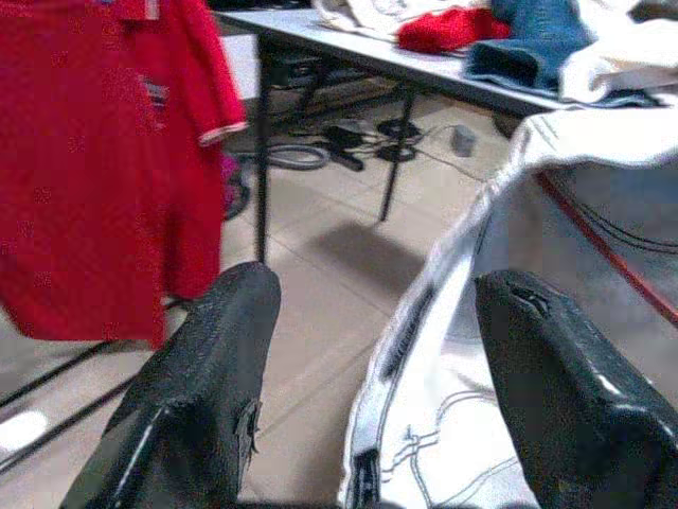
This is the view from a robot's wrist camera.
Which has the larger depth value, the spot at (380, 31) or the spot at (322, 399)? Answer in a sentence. Given the spot at (380, 31) and the spot at (322, 399), the farther one from the lens is the spot at (322, 399).
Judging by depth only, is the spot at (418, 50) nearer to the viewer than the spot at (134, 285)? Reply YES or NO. YES
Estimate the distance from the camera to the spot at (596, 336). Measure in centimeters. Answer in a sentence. Looking through the camera, the spot at (596, 336) is about 6.8cm away.
